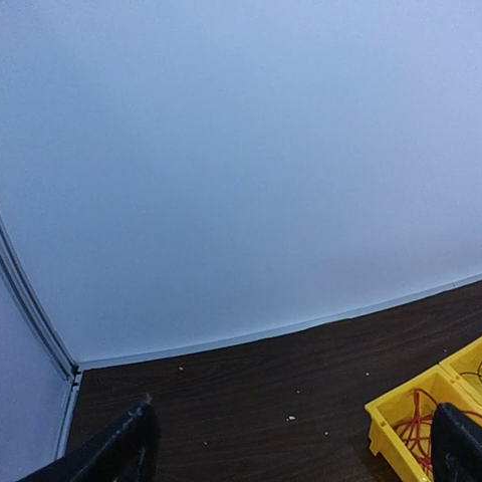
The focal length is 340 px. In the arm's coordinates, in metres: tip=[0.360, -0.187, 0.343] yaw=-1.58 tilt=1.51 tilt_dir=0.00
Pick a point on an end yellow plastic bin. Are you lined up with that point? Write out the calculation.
End yellow plastic bin: pixel (393, 409)
Where the gripper would land if it went straight down: below the image
Offset right in the image ≈ 0.100 m
Offset up in the image ≈ 0.184 m
Image right, in the arm's axes = (cos(yaw), sin(yaw)) = (cos(-1.58), sin(-1.58)) = (-0.009, -1.000)
Image up, in the arm's axes = (-sin(yaw), cos(yaw)) = (1.000, -0.009)
Move = offset right × image right + offset up × image up = 0.100 × (-0.009, -1.000) + 0.184 × (1.000, -0.009) = (0.183, -0.102) m
New position = tip + move = (0.360, -0.187) + (0.183, -0.102) = (0.543, -0.289) m
Length of the move = √(0.183² + (-0.102)²) = 0.210 m
Lined up (within 0.02 m)? 0.210 ≥ 0.02, so no
